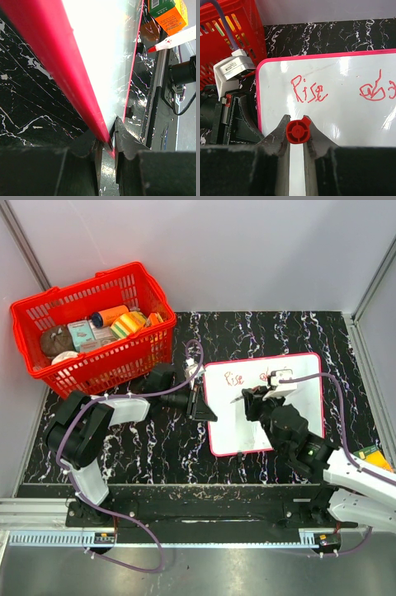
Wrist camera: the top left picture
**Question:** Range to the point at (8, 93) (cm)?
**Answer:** 17.4 centimeters.

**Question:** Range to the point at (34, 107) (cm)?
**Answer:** 18.9 centimeters.

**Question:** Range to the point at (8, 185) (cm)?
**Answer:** 3.1 centimeters.

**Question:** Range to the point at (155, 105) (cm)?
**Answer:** 38.0 centimeters.

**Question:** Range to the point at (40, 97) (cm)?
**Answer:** 19.7 centimeters.

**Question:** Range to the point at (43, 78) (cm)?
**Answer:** 20.3 centimeters.

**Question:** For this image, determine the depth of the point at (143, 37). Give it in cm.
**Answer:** 38.8 centimeters.

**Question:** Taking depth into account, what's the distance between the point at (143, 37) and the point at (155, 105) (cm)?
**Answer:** 17.3 centimeters.

